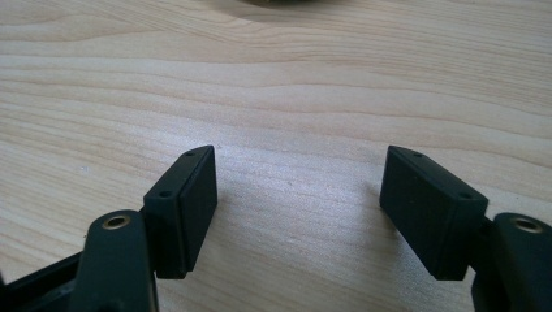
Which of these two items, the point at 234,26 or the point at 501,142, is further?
the point at 234,26

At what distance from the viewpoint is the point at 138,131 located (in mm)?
125

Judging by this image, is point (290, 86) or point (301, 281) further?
point (290, 86)

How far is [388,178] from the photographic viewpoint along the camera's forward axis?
8.9 cm

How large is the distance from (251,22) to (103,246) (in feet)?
0.460

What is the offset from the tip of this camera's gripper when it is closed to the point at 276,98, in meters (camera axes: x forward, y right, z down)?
(0.021, -0.008, -0.034)

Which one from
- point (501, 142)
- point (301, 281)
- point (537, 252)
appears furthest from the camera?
point (501, 142)

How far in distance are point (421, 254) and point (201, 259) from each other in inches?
2.75

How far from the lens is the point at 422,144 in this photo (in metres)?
0.120

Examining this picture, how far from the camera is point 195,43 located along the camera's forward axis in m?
0.151

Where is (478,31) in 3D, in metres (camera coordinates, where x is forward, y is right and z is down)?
(0.154, 0.111, -0.068)

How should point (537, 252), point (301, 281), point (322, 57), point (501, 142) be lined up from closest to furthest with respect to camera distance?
1. point (537, 252)
2. point (301, 281)
3. point (501, 142)
4. point (322, 57)

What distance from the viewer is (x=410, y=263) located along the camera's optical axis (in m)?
0.098

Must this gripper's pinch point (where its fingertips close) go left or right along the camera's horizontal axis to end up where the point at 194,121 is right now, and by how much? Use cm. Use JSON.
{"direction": "left", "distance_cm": 4.5}

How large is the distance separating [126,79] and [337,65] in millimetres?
105

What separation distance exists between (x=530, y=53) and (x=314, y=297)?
0.536ft

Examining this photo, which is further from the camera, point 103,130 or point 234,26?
point 234,26

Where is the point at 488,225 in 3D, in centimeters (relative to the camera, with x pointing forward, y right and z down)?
(6.4, 4.8, 1.6)

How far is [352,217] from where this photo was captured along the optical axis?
0.106m

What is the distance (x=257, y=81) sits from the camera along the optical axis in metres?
0.138

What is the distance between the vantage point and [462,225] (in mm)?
64

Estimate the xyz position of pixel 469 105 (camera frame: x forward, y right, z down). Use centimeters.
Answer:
(13.0, 9.0, -2.3)

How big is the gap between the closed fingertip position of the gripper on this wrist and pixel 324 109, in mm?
35

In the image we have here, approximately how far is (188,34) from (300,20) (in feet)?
0.206

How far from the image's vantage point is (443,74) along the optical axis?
13.9 cm

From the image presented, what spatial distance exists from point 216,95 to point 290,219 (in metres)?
0.068

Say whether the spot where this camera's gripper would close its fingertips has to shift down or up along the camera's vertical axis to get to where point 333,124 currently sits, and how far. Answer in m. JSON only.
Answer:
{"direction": "up", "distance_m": 0.021}
